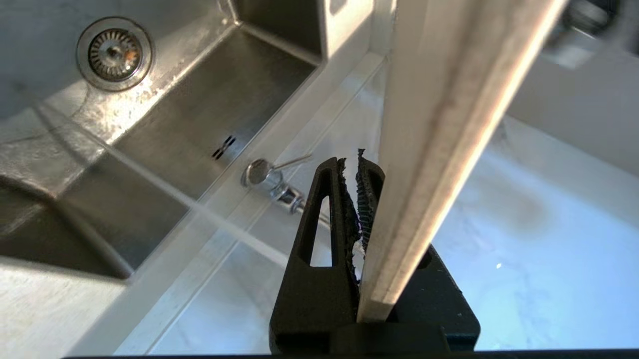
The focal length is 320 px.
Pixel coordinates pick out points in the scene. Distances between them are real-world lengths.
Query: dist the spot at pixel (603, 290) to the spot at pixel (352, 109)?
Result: 0.544 m.
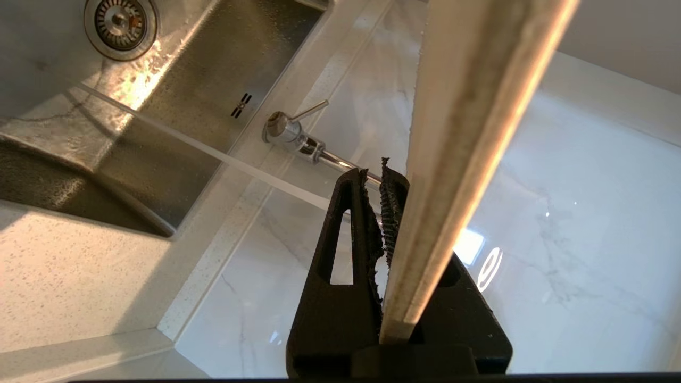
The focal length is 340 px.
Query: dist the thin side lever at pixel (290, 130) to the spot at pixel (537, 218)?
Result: 0.444 m.
